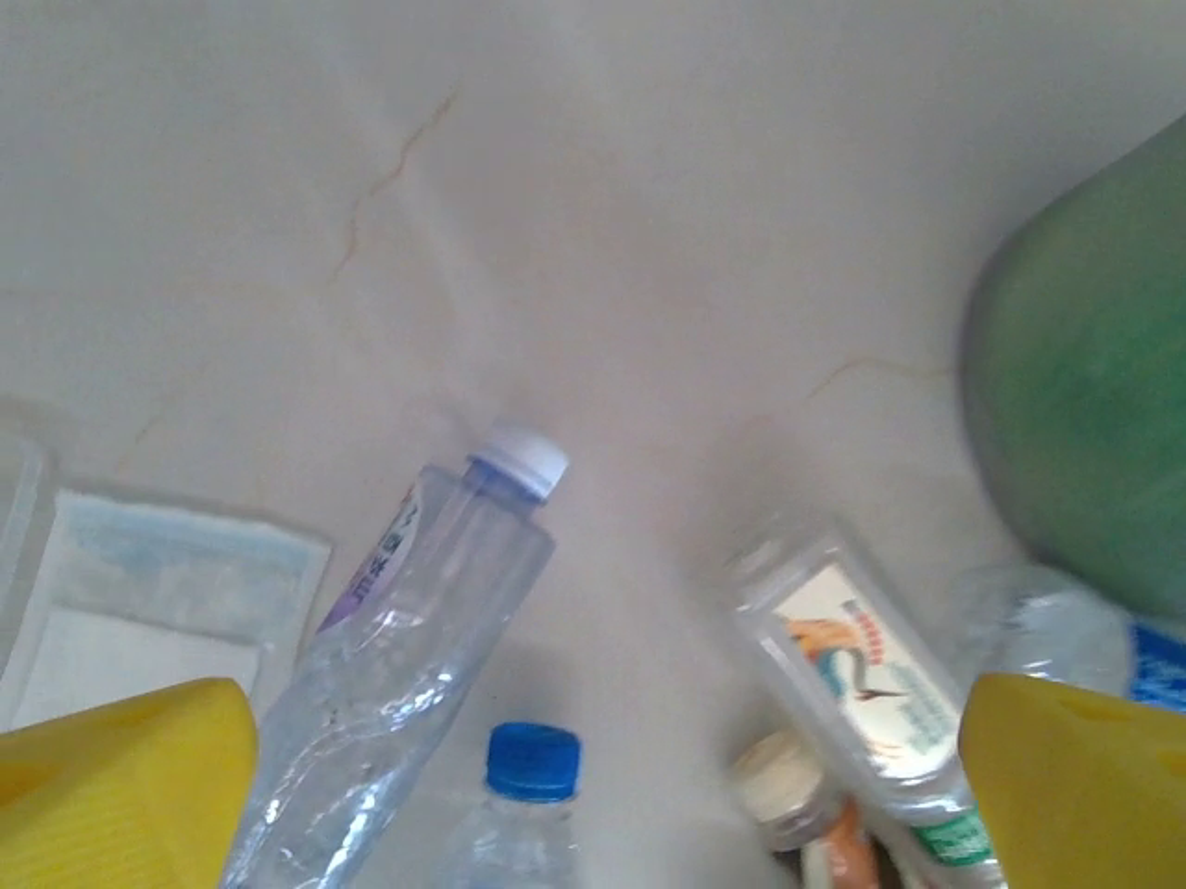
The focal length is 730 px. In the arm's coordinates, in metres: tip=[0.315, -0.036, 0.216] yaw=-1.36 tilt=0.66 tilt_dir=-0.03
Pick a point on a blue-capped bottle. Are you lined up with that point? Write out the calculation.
Blue-capped bottle: at (527, 797)
Spot straight below the gripper: (511, 629)
Gap right in the picture ≈ 0.003 m
Gap up in the picture ≈ -0.051 m
Picture right, in the arm's axes = (cos(yaw), sin(yaw)) = (cos(-1.36), sin(-1.36)) = (0.209, -0.978)
Picture up, in the arm's axes = (-sin(yaw), cos(yaw)) = (0.978, 0.209)
Move = gap right · picture right + gap up · picture up = 0.003 · (0.209, -0.978) + (-0.051) · (0.978, 0.209) = (-0.049, -0.014) m
Target = tip + move = (0.315, -0.036) + (-0.049, -0.014) = (0.266, -0.050) m
Distance to move = √((-0.049)² + (-0.014)²) = 0.051 m
Lined up (within 0.02 m)? 0.051 ≥ 0.02, so no
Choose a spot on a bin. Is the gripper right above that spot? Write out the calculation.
Bin: at (1094, 389)
Spot straight below the gripper: (511, 629)
Gap right in the picture ≈ 0.199 m
Gap up in the picture ≈ 0.082 m
Picture right, in the arm's axes = (cos(yaw), sin(yaw)) = (cos(-1.36), sin(-1.36)) = (0.209, -0.978)
Picture up, in the arm's axes = (-sin(yaw), cos(yaw)) = (0.978, 0.209)
Move = gap right · picture right + gap up · picture up = 0.199 · (0.209, -0.978) + 0.082 · (0.978, 0.209) = (0.122, -0.177) m
Target = tip + move = (0.315, -0.036) + (0.122, -0.177) = (0.437, -0.213) m
Distance to move = √(0.122² + (-0.177)²) = 0.215 m
Lined up (within 0.02 m)? 0.215 ≥ 0.02, so no
